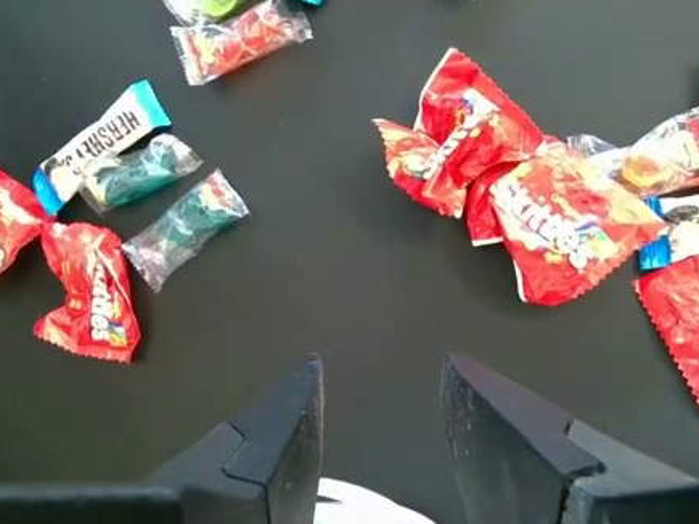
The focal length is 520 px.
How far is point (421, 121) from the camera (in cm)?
27.5
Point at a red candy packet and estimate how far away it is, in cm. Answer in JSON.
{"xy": [92, 327], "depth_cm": 29.5}
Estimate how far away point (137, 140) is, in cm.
31.2
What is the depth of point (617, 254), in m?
0.233
